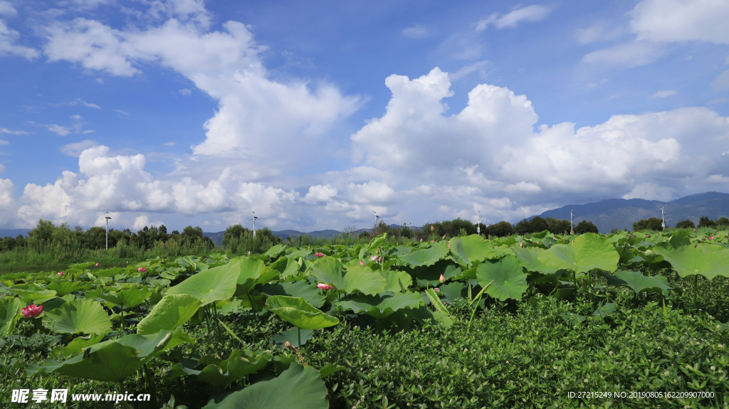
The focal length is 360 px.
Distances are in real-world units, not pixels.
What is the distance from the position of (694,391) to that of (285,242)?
10.4m

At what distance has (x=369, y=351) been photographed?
184cm

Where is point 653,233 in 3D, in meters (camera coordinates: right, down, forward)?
(7.07, 0.71, 8.77)

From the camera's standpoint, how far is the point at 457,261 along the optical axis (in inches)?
138

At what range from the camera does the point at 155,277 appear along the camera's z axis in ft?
17.4

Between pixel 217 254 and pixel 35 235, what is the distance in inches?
1889

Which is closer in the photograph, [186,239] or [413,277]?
[413,277]

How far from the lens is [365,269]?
9.10 ft

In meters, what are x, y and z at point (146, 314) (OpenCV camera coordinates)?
(-2.17, 1.09, 3.57)

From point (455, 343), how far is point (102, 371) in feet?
5.65

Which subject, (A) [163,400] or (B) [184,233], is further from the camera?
(B) [184,233]

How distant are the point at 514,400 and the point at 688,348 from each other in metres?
0.91

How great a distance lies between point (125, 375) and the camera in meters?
1.50

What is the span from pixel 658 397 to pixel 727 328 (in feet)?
2.95

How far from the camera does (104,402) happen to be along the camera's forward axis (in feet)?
5.17

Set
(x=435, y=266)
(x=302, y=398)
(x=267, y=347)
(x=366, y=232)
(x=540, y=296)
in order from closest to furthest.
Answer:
(x=302, y=398)
(x=267, y=347)
(x=540, y=296)
(x=435, y=266)
(x=366, y=232)

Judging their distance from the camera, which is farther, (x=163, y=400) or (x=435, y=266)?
(x=435, y=266)

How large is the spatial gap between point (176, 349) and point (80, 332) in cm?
152

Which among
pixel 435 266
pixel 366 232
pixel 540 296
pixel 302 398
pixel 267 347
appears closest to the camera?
pixel 302 398

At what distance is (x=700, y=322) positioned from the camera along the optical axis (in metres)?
2.07

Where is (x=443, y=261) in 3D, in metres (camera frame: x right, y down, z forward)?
(0.79, 0.58, 3.63)

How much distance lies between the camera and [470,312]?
9.37 feet

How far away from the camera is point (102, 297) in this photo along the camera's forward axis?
9.40ft
